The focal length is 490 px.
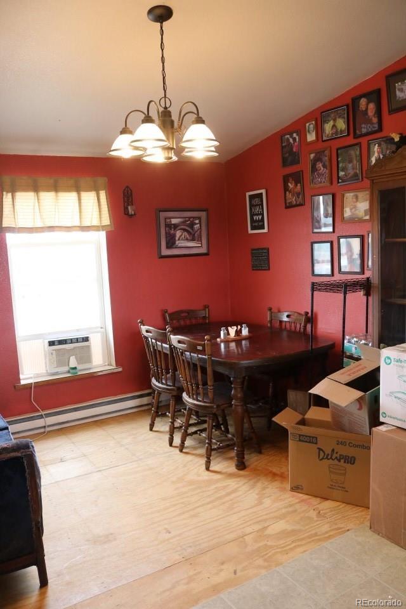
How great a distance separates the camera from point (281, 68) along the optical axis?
3.10 metres

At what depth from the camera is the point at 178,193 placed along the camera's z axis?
4500 mm

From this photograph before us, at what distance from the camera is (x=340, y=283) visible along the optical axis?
3338 mm

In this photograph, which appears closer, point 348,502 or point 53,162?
point 348,502

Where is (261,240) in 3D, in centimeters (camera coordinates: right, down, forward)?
(53, -58, 435)

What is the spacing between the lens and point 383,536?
2355 mm

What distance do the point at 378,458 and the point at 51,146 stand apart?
3177 millimetres

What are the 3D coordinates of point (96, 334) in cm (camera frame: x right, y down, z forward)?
(-95, 27, 434)

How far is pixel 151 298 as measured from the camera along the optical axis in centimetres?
445

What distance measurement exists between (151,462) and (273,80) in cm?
271

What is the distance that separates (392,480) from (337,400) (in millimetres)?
451

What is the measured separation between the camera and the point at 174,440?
3.71 meters

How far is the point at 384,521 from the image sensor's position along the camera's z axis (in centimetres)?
235

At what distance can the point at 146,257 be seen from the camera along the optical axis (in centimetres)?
439

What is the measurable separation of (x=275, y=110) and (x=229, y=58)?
2.72ft

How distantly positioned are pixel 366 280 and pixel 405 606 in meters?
1.98

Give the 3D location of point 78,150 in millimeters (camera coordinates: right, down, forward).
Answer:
(-1009, -1252, 3955)

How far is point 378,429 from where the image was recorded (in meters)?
2.36

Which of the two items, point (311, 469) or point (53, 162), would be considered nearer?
point (311, 469)

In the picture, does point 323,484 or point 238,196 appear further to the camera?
point 238,196

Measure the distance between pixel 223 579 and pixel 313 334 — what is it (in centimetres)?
207
